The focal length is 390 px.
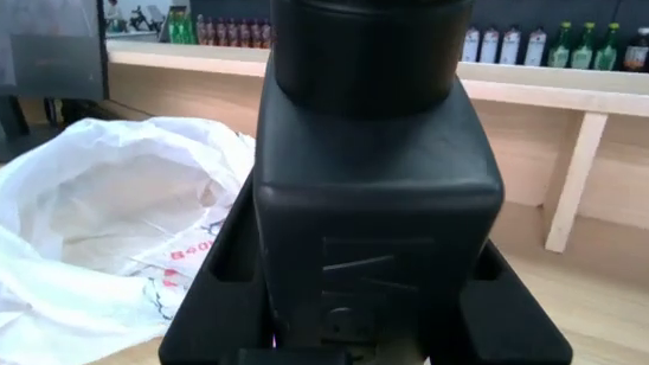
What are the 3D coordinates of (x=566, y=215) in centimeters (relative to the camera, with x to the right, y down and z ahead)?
(26.2, 3.5, 42.1)

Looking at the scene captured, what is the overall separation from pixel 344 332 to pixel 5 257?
370mm

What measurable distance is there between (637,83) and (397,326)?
1.472 ft

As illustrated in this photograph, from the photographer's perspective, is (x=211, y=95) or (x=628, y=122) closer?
(x=628, y=122)

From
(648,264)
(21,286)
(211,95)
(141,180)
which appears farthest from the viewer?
(211,95)

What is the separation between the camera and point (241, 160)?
49.2 centimetres

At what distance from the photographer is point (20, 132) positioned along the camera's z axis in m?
0.726

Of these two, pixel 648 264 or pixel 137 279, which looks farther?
pixel 648 264

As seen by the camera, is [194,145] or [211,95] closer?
[194,145]

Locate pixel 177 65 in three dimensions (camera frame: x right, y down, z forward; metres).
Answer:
(-0.219, -0.173, 0.562)

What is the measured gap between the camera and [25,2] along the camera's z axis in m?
0.622

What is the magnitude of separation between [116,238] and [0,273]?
137 mm

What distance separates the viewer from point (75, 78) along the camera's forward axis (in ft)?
2.088

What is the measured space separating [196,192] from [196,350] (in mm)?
502

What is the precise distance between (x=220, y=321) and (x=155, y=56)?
23.91 inches

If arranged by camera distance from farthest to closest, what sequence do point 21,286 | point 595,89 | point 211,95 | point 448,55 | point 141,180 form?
point 211,95 > point 141,180 > point 595,89 > point 21,286 > point 448,55

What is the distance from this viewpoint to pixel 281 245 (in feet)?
0.200

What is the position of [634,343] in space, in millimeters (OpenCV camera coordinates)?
(253, 132, 321)

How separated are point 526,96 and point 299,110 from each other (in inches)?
14.64

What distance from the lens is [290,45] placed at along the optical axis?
0.062m

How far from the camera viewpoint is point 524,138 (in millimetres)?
491

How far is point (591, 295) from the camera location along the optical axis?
37.0 centimetres

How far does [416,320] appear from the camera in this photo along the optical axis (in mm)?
76
